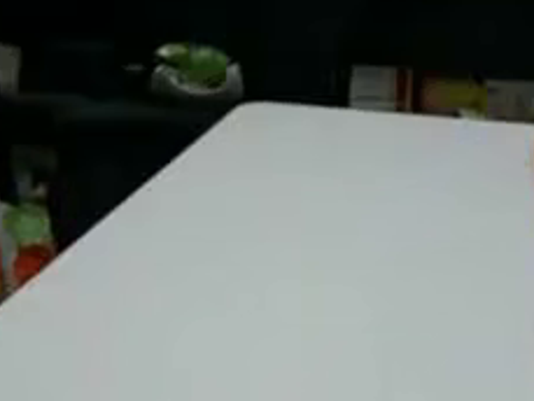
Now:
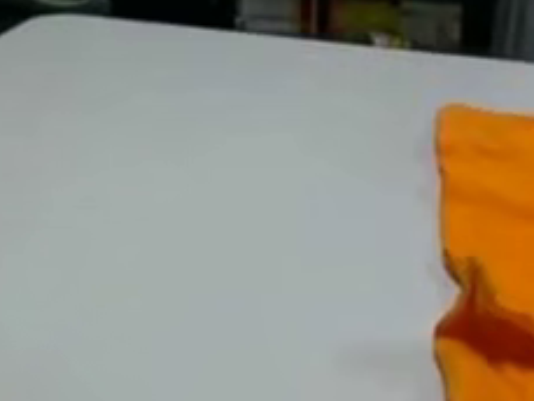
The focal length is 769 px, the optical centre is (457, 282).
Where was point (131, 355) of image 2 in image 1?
[365, 296]
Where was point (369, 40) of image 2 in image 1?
[458, 114]
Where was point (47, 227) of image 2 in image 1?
[296, 233]
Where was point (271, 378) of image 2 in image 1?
[446, 308]
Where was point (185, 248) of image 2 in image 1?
[380, 245]
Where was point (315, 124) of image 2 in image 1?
[447, 174]
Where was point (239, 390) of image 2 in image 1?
[428, 313]
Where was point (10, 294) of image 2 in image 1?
[288, 267]
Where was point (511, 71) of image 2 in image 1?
out of view
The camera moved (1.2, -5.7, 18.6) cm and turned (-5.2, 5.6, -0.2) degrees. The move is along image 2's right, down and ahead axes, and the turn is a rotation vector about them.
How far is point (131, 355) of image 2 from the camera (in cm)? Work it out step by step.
Match in image 1: (365, 296)
Lens distortion: small
With the camera's turn undone = (365, 296) rotated by (5.2, -5.6, 0.2) degrees = (287, 225)
Disparity in x = 287 - 131 = 156 px
Pixels from centre = 287 - 457 = -170 px
Depth = (focal length × move right - pixels from centre × move ahead) / disparity = (769 × 1.2 - (-170) × 18.6) / 156 = (922.8 - (-3162)) / 156 = 4084.8 / 156 = 26.2 cm
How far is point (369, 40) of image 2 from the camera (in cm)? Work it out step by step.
Match in image 1: (458, 114)
Lens distortion: small
With the camera's turn undone = (458, 114) rotated by (5.2, -5.6, 0.2) degrees = (382, 38)
Disparity in x = 382 - 369 = 13 px
Pixels from centre = 382 - 457 = -75 px
Depth = (focal length × move right - pixels from centre × move ahead) / disparity = (769 × 1.2 - (-75) × 18.6) / 13 = (922.8 - (-1395)) / 13 = 2317.8 / 13 = 178.3 cm
